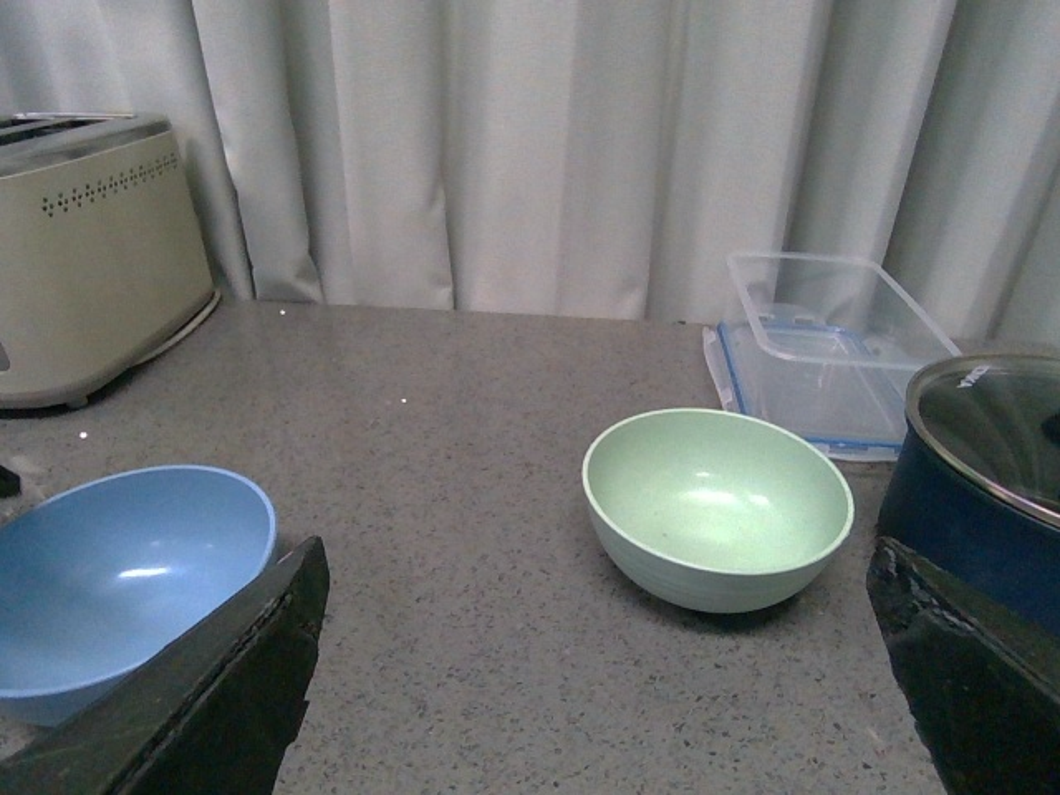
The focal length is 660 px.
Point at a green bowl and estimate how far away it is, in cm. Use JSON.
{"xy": [717, 505], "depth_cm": 39.6}
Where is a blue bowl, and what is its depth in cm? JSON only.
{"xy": [125, 573], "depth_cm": 34.9}
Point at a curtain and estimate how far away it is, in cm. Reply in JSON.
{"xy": [547, 151], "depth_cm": 58.5}
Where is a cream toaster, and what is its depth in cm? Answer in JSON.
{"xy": [90, 250], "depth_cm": 50.7}
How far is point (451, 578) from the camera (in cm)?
36.0
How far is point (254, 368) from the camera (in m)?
0.579
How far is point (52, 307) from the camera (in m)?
0.481
